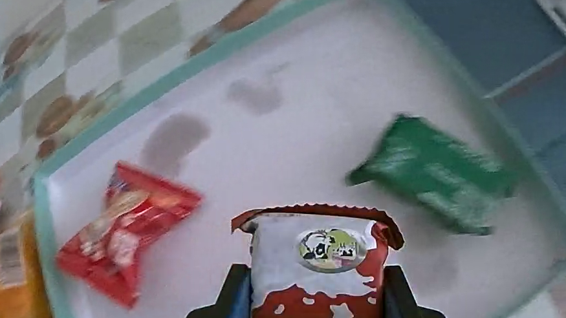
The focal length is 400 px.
(1) If the cartoon cow label stays put, which way does the green packet at pixel (x=434, y=184) go to reach it, right or left?
Solution: Left
(2) In the picture, would the cartoon cow label be moved right or left to get to the crinkled red snack packet at pixel (x=130, y=233)?
Solution: Left
(3) Destination is the cartoon cow label. Moving the green packet at pixel (x=434, y=184) there: closer to the camera or farther from the camera?
Solution: Closer
(4) Quick one: is the orange packet at pixel (x=17, y=291) farther from the lens than the cartoon cow label, or closer?
Solution: Farther
(5) Is the cartoon cow label small enough across to fit between gripper fingers set to 26mm?
Solution: Yes
(6) From the camera's viewpoint, does the crinkled red snack packet at pixel (x=130, y=233) sit closer or farther than the cartoon cow label?
Solution: Farther
(7) Which way should someone move the orange packet at pixel (x=17, y=291) so it appears centred left-to-right in the photo, with the camera unchanged?
Solution: Right
(8) If someone slid the crinkled red snack packet at pixel (x=130, y=233) over to the orange packet at pixel (x=17, y=291), would it travel up or down in the frame?
Solution: Down
